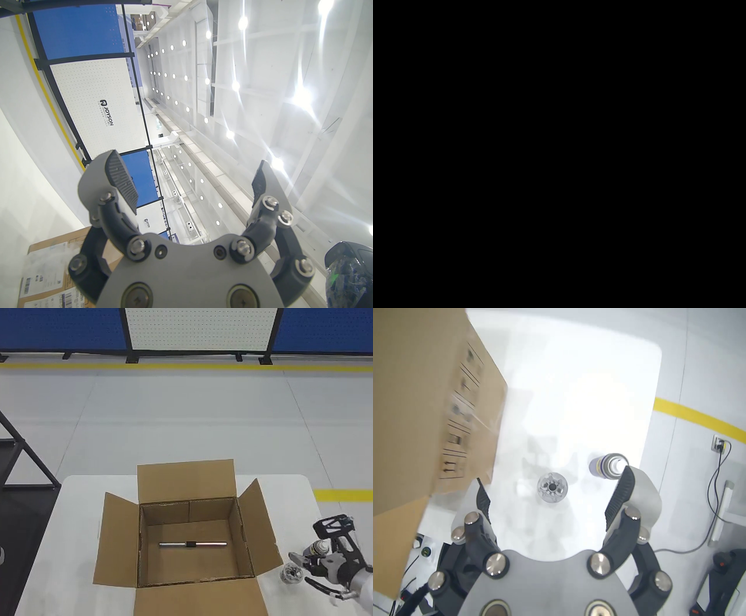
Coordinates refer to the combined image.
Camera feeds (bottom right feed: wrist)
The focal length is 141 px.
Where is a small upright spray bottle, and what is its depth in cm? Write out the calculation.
Location: (606, 466)
Edge pixels: (607, 479), (609, 453)
Size in pixels = √((609 − 607)² + (479 − 453)²) = 26 px
Real size ≈ 4.4 cm
Distance from the camera = focal length × real size / size in pixels = 141 × 4.4 / 26 = 23.9 cm
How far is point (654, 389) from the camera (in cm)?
31.7
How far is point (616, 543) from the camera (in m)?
0.066
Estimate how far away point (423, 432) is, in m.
0.143
